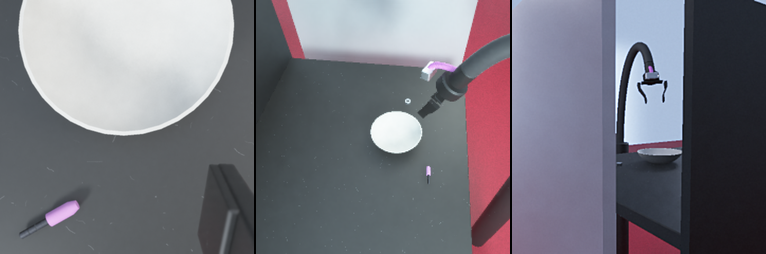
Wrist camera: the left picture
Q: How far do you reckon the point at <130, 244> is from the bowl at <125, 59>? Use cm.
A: 16.5 cm.
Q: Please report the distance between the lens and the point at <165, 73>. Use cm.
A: 30.6 cm.
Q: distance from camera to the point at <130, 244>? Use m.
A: 0.310 m.
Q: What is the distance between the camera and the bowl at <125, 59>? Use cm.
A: 30.9 cm.
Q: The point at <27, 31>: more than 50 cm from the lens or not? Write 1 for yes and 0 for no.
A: 0
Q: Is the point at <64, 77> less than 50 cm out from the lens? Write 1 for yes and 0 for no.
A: 1
